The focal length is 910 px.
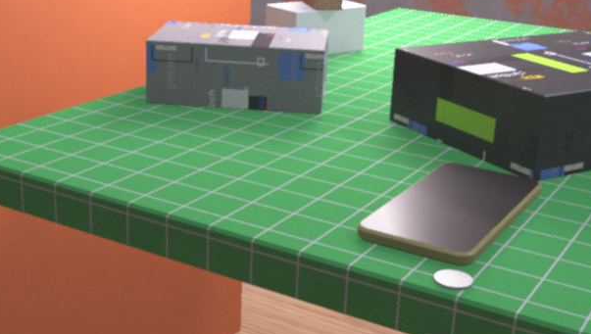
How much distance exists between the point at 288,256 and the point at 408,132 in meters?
0.25

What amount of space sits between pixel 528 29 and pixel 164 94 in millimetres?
602

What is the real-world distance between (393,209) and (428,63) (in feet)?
0.64

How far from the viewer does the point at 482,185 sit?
601 mm

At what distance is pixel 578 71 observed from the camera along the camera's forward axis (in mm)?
688

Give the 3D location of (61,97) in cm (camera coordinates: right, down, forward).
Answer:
(-29.0, -8.6, 112.1)

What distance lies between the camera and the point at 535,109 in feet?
2.04

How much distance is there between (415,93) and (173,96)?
205 millimetres

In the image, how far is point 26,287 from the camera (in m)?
1.14

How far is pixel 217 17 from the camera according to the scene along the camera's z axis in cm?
138.2

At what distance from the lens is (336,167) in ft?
2.12

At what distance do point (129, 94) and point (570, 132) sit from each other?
1.247ft

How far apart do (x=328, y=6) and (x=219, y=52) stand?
0.24 metres

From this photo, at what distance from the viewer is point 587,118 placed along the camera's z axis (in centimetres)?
64.5

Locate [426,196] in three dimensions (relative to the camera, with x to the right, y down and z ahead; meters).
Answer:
(0.083, 0.018, 0.577)

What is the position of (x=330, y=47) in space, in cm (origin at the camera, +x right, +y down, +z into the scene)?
(3.9, -13.1, 99.6)

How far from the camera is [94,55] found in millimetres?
1159

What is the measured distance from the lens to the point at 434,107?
0.71 m
